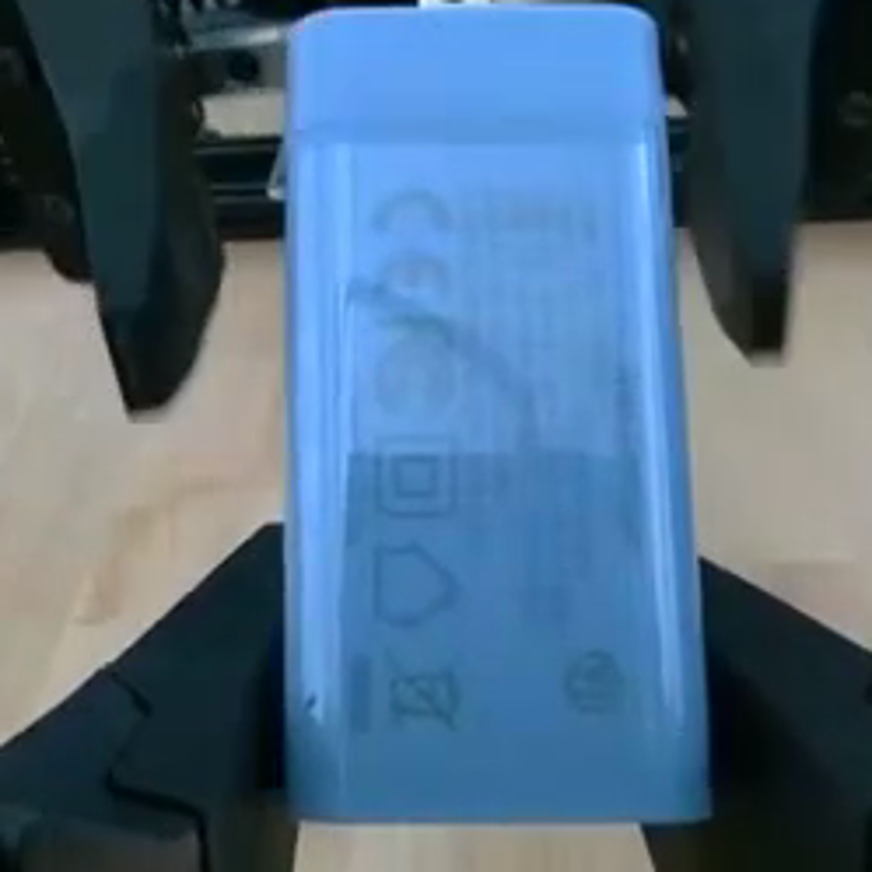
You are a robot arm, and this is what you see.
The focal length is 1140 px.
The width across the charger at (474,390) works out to 2.5 cm.
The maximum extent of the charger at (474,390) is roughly 5.1 cm.
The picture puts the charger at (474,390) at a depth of 7.0 cm.
